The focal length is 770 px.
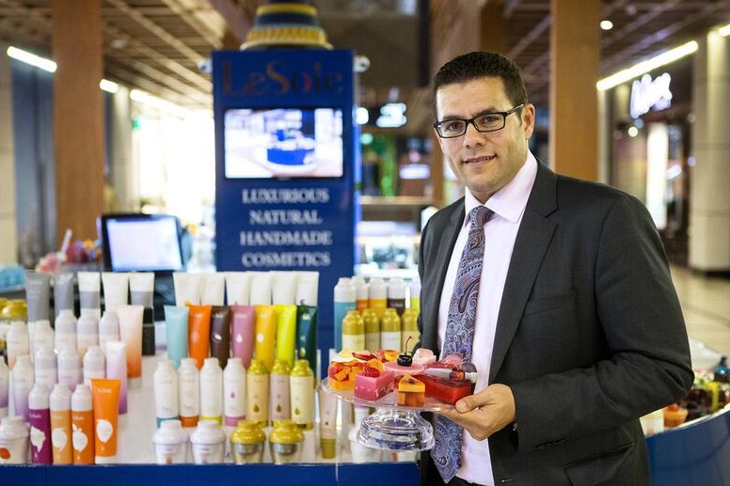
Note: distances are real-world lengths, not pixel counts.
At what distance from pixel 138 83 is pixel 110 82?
5.07 ft

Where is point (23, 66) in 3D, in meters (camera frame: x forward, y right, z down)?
(14.84, -6.57, -3.41)

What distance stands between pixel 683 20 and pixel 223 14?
7347 mm

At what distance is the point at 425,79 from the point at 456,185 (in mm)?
6018

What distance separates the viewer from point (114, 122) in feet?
63.2

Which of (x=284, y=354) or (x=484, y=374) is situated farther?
(x=284, y=354)

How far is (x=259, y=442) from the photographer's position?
2.27 m

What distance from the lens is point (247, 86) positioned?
4.81 m

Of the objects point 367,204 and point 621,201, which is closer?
point 621,201

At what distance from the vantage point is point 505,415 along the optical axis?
142cm

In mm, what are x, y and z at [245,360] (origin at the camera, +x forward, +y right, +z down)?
(2451, -380, 375)

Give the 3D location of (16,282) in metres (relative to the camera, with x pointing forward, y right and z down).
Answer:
(5.61, -2.54, 0.29)

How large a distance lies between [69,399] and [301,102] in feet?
9.31

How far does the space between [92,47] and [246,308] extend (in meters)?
6.91

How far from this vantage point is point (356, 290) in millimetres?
2583

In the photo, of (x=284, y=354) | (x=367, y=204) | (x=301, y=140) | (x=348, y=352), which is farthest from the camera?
(x=367, y=204)

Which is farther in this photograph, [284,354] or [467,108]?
[284,354]

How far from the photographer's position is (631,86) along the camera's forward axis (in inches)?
694

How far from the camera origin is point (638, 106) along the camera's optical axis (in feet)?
55.4

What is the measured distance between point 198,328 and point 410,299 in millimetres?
730

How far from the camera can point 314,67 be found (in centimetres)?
478

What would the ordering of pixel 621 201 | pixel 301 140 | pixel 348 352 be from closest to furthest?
pixel 621 201
pixel 348 352
pixel 301 140

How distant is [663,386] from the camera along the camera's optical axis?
1452 millimetres
